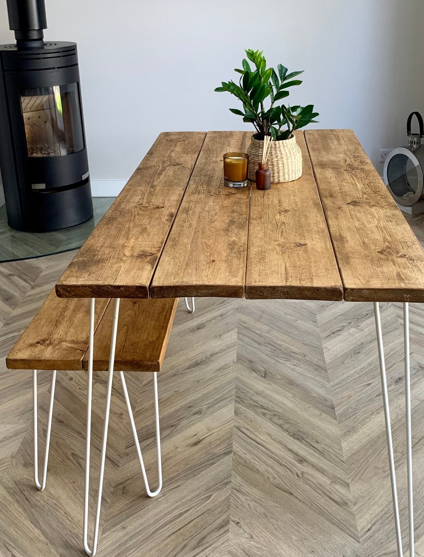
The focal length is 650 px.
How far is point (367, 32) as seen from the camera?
380cm

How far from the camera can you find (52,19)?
3.88 metres

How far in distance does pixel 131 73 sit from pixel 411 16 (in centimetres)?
173

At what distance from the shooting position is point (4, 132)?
3484 millimetres

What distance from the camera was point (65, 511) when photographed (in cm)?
181

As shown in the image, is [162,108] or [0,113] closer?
[0,113]

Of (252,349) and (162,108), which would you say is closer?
(252,349)

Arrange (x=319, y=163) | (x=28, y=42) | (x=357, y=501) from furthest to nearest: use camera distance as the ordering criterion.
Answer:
(x=28, y=42) > (x=319, y=163) > (x=357, y=501)

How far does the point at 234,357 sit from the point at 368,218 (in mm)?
924

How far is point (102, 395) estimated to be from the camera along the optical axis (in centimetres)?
228

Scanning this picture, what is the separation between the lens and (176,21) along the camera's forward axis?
384 cm

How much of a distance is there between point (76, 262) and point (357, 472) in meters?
1.02

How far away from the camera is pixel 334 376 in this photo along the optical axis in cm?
233

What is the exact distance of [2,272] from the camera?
326 centimetres

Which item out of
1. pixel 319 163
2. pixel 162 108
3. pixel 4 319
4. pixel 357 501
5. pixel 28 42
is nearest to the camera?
pixel 357 501

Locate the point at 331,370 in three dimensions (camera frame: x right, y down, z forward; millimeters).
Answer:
(436, 334, 2371)

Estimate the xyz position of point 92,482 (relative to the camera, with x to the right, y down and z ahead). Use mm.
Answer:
(-344, 586, 1898)

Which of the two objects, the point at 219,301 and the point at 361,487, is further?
the point at 219,301

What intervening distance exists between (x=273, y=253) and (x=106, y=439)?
0.70 meters

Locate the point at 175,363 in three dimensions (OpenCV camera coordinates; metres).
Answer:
(-0.13, 0.32, 2.43)

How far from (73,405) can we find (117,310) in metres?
0.89

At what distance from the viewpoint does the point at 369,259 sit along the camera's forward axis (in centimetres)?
147

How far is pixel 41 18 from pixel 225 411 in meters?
2.39
